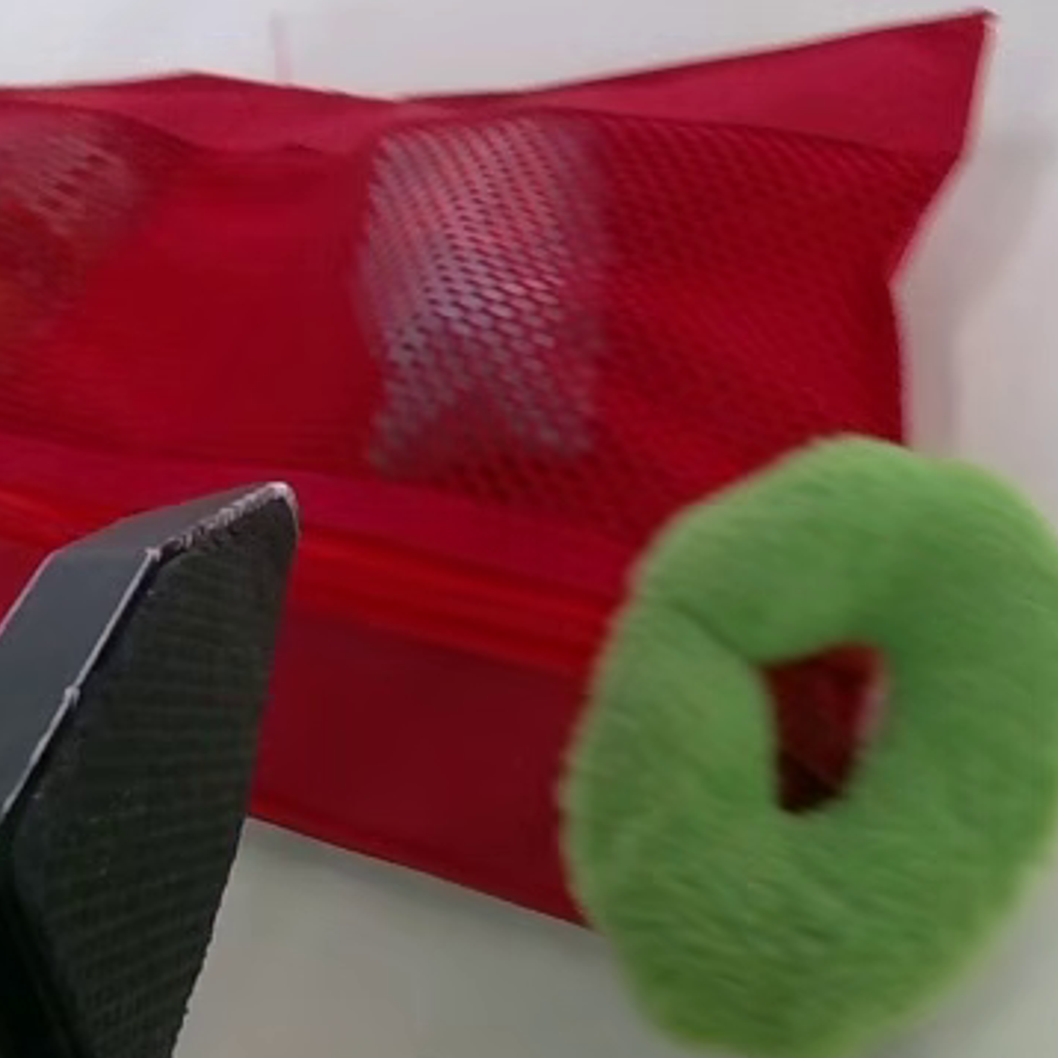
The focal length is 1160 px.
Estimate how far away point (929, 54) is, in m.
0.237
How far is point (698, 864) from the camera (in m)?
0.118
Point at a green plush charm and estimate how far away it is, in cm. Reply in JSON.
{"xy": [778, 938], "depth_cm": 11.3}
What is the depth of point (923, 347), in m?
0.210
